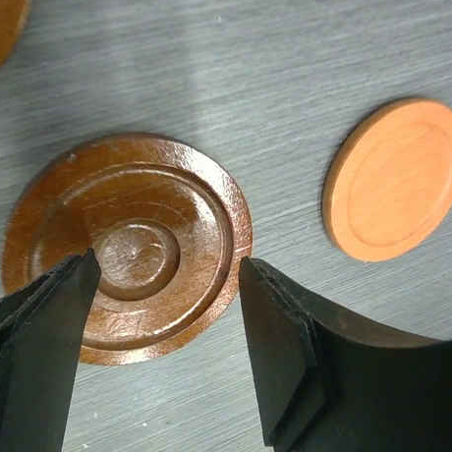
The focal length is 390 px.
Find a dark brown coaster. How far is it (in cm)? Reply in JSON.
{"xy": [127, 247], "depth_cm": 16.5}
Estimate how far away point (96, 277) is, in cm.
15.8
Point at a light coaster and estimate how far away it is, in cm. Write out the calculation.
Pixel: (395, 177)
Edges: (344, 252), (444, 105)
Apparent size = √((444 − 344)² + (252 − 105)²) = 178 px
Physical size ≈ 8.8 cm
Distance = focal length × physical size / apparent size = 390 × 8.8 / 178 = 19.3 cm
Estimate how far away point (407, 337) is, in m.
0.07
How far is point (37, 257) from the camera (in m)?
0.15
